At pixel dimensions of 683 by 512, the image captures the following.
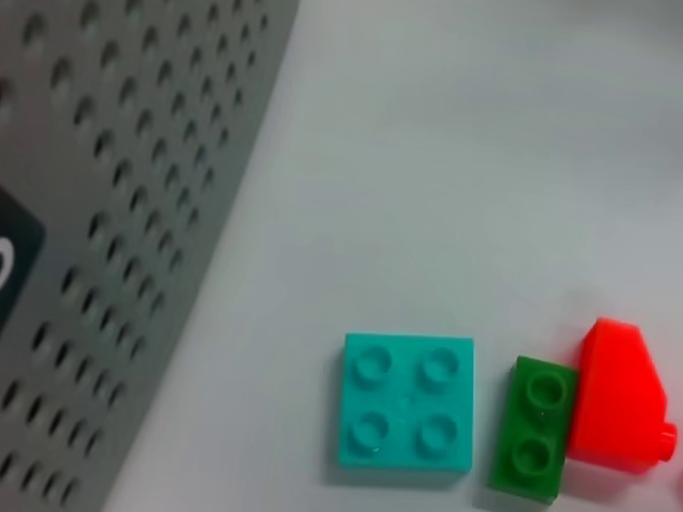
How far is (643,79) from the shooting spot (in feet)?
0.856

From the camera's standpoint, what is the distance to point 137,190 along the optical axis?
0.175 metres

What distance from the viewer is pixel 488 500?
221 millimetres

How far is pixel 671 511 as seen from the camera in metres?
0.219

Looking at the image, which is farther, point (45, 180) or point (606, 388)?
point (606, 388)

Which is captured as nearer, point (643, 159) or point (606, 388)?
point (606, 388)

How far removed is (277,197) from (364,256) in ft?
0.093

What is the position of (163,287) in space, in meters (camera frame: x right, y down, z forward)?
(-0.038, 0.007, 0.202)

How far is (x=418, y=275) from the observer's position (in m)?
0.243

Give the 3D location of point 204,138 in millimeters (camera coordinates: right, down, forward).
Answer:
(-29, -24, 201)

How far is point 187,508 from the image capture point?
0.224 meters

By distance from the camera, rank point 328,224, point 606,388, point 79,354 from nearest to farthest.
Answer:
point 79,354, point 606,388, point 328,224

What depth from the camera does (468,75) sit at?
264 millimetres

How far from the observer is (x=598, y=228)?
245 millimetres

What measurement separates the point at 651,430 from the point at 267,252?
10.5 centimetres

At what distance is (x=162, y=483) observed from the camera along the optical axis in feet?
0.742

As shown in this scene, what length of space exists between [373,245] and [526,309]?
43 millimetres

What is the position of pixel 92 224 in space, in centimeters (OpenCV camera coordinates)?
(-4.1, -0.5, 16.1)

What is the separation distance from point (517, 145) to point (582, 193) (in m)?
0.022

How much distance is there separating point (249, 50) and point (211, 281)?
6.0 cm

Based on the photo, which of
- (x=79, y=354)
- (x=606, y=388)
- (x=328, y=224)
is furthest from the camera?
(x=328, y=224)

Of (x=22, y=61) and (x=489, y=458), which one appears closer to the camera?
(x=22, y=61)
